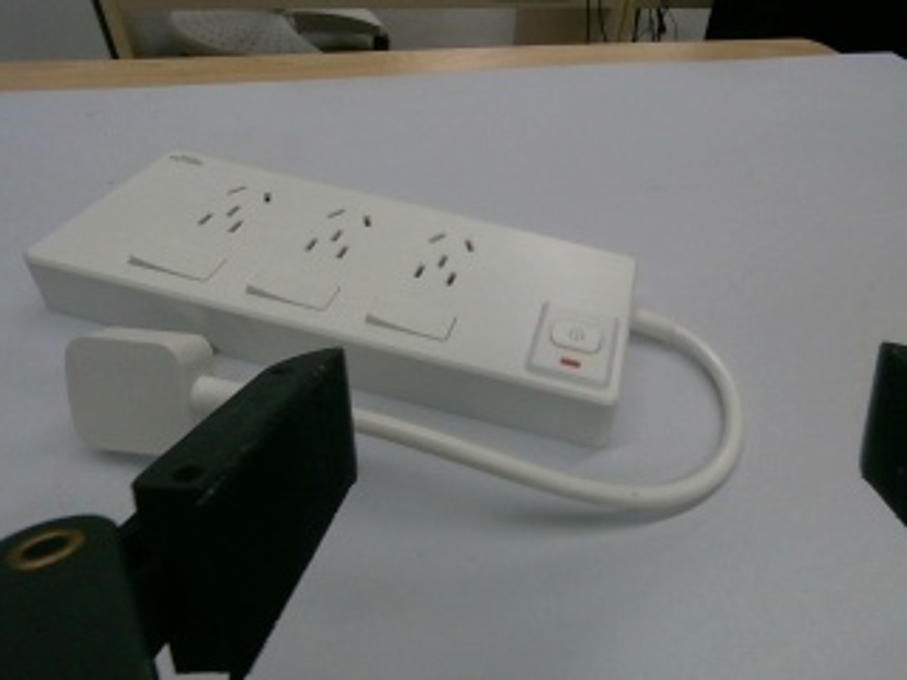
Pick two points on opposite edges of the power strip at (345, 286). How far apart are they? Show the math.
True span ≈ 21.0 cm
Edge pixels: (73, 220), (621, 354)
Span in the image = sqrt((621 - 73)^2 + (354 - 220)^2) = 564 px
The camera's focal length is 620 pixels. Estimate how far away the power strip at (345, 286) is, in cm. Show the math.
Depth = focal length * true span / span in the image = 620 * 21.0 / 564 = 23.1 cm
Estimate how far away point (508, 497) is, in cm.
20.1
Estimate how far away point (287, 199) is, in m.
0.257
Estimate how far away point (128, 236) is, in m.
0.226
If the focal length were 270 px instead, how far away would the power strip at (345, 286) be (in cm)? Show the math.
Depth = focal length * true span / span in the image = 270 * 21.0 / 564 = 10.1 cm
